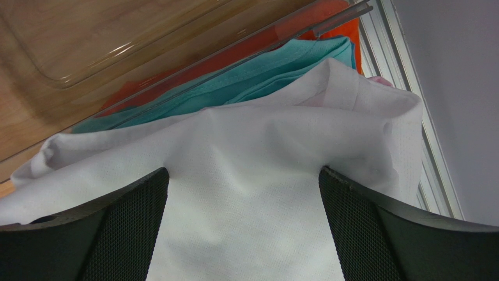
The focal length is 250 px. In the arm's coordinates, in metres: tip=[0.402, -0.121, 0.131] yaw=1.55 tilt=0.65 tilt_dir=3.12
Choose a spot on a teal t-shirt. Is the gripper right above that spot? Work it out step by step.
Teal t-shirt: at (257, 70)
Going straight down, the gripper lands at: (245, 168)
Offset right in the image ≈ 0.008 m
Offset up in the image ≈ 0.057 m
Image right, in the arm's axes = (cos(yaw), sin(yaw)) = (cos(1.55), sin(1.55)) = (0.021, 1.000)
Image up, in the arm's axes = (-sin(yaw), cos(yaw)) = (-1.000, 0.021)
Move = offset right × image right + offset up × image up = 0.008 × (0.021, 1.000) + 0.057 × (-1.000, 0.021) = (-0.057, 0.009) m
New position = tip + move = (0.402, -0.121) + (-0.057, 0.009) = (0.345, -0.112) m
Length of the move = √((-0.057)² + 0.009²) = 0.058 m
Lined up (within 0.02 m)? 0.058 ≥ 0.02, so no
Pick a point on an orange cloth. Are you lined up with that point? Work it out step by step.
Orange cloth: at (334, 32)
Going straight down, the gripper lands at: (245, 168)
Offset right in the image ≈ 0.054 m
Offset up in the image ≈ 0.079 m
Image right, in the arm's axes = (cos(yaw), sin(yaw)) = (cos(1.55), sin(1.55)) = (0.021, 1.000)
Image up, in the arm's axes = (-sin(yaw), cos(yaw)) = (-1.000, 0.021)
Move = offset right × image right + offset up × image up = 0.054 × (0.021, 1.000) + 0.079 × (-1.000, 0.021) = (-0.078, 0.056) m
New position = tip + move = (0.402, -0.121) + (-0.078, 0.056) = (0.324, -0.065) m
Length of the move = √((-0.078)² + 0.056²) = 0.096 m
Lined up (within 0.02 m)? 0.096 ≥ 0.02, so no
